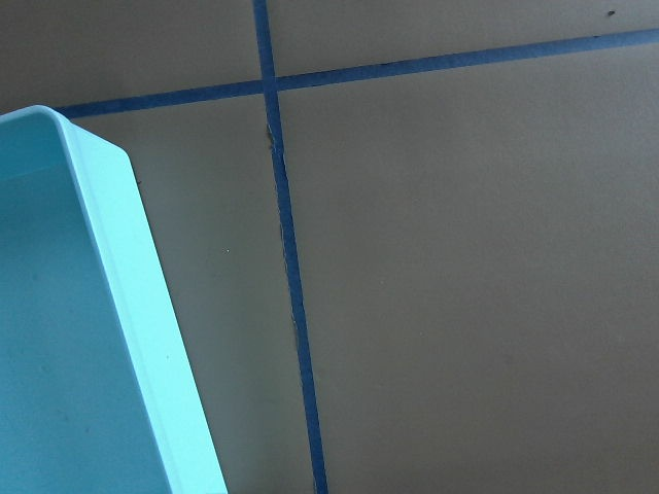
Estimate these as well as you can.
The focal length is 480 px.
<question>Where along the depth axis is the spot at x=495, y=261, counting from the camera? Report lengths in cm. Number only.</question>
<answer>37.2</answer>
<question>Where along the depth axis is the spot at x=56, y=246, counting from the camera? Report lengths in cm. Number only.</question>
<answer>37.2</answer>
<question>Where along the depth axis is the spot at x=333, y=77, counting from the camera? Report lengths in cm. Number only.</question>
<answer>36.2</answer>
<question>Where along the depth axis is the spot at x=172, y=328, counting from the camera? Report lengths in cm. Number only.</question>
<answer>36.3</answer>
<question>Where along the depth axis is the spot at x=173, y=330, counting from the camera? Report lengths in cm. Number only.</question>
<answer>36.5</answer>
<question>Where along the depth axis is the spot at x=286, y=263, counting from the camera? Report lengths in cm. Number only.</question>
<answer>37.5</answer>
